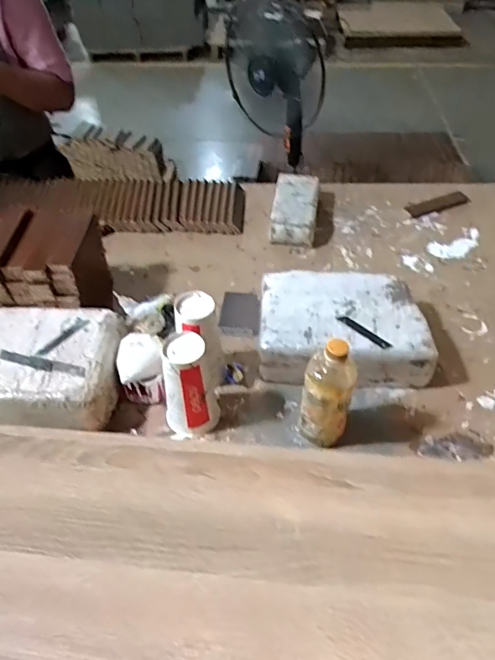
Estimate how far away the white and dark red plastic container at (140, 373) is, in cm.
79.6
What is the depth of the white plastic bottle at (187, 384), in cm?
72.7
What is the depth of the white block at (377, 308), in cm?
83.7
